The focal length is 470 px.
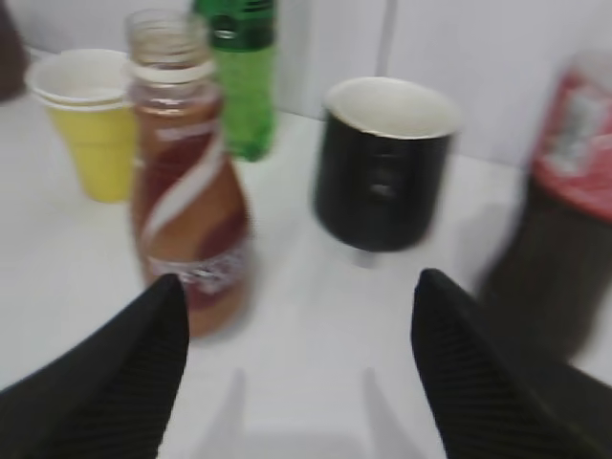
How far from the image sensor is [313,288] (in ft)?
0.855

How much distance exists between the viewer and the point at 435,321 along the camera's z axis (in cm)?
10.5

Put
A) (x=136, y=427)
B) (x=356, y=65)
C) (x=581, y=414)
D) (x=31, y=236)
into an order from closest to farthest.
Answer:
(x=581, y=414)
(x=136, y=427)
(x=31, y=236)
(x=356, y=65)

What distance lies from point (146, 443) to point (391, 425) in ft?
0.455

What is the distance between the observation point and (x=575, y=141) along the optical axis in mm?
175

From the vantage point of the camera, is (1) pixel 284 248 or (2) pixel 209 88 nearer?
(2) pixel 209 88

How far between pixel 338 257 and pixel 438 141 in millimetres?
89

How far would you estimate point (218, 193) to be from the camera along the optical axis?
0.177m

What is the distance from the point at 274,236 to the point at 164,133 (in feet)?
0.446

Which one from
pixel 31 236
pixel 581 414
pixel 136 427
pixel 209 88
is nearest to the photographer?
pixel 581 414

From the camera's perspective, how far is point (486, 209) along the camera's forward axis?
1.067 ft

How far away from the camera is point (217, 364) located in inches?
8.74

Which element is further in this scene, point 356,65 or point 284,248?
point 356,65

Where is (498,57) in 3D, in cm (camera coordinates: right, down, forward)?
(13.3, -10.8, 33.1)

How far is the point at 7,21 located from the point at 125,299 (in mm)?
289

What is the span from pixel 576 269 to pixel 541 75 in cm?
18.5

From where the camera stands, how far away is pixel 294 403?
21.0 centimetres

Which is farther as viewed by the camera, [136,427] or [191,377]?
[191,377]

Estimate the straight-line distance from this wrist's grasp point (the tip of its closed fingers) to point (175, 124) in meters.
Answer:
0.082

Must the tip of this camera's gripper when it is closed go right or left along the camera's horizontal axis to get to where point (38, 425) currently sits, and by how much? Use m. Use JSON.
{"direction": "left", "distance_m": 0.035}

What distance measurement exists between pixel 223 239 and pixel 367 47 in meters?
0.233

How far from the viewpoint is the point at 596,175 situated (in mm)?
172

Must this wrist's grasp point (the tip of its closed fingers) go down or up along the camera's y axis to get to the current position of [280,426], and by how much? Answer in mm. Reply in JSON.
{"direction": "down", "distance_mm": 66}

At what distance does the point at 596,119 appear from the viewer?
0.166 m

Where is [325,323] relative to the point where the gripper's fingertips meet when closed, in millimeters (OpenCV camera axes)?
(10, 33, 123)

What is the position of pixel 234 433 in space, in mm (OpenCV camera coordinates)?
(-31, 93, 199)

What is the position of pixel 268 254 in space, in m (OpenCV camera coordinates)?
(-0.024, 0.025, 0.278)
